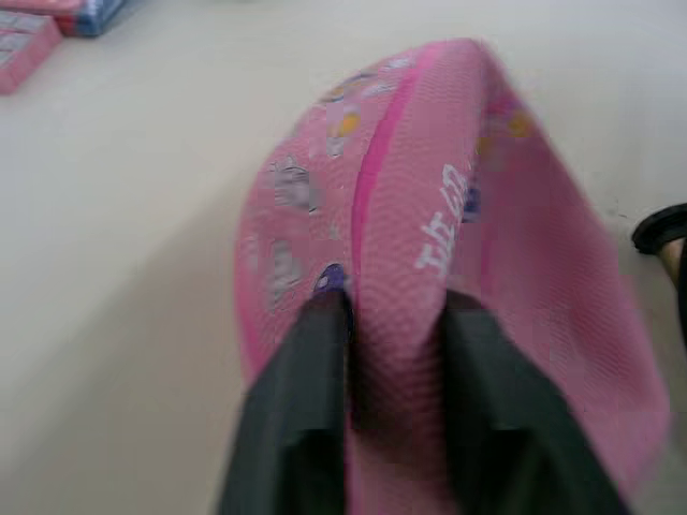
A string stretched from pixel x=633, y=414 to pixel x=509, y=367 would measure 0.117 metres.
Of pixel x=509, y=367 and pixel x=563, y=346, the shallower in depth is pixel x=509, y=367.
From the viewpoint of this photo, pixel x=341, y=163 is 0.112 metres away.
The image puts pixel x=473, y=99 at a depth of 0.118 metres.
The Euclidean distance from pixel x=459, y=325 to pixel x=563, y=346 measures 0.117 metres.
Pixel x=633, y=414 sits 0.145 metres from the camera.
